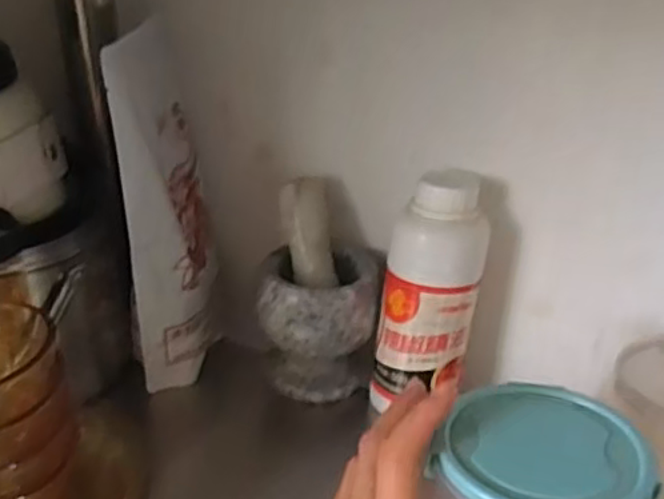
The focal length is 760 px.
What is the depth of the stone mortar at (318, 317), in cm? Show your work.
Edge pixels: (335, 246), (335, 402)
Physical size ≈ 12.9 cm
Apparent size = 402 − 246 = 156 px
Distance from the camera = focal length × physical size ÷ apparent size = 760 × 12.9 ÷ 156 = 62.8 cm
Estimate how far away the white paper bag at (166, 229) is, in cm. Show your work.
Edge pixels: (142, 24), (187, 386)
Physical size ≈ 30.0 cm
Apparent size = √((187 − 142)² + (386 − 24)²) = 365 px
Distance from the camera = focal length × physical size ÷ apparent size = 760 × 30.0 ÷ 365 = 62.5 cm
